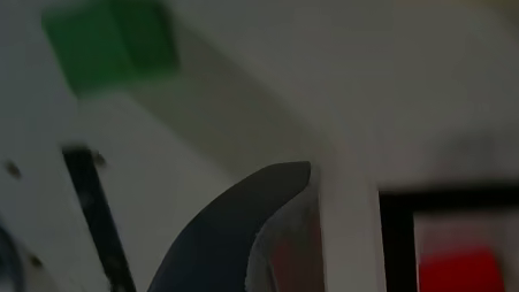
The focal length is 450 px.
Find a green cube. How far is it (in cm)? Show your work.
Position in the image: (111, 39)
Edges: (56, 53), (169, 24)
Apparent size = √((169 − 56)² + (53 − 24)²) = 117 px
Real size ≈ 5.8 cm
Depth = focal length × real size / apparent size = 450 × 5.8 / 117 = 22.3 cm
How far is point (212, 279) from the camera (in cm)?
7.9
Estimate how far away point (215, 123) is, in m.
0.25
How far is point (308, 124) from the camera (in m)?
0.24
